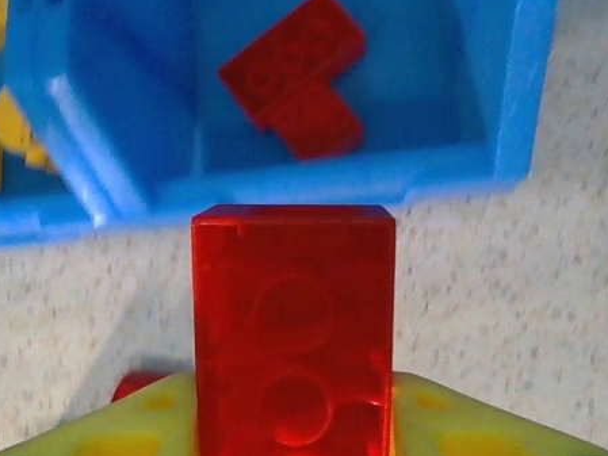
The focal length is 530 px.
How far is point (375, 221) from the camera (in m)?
0.07
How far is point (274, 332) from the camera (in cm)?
7.5
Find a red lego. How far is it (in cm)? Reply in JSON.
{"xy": [291, 280], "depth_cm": 7.4}
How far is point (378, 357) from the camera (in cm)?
7.5
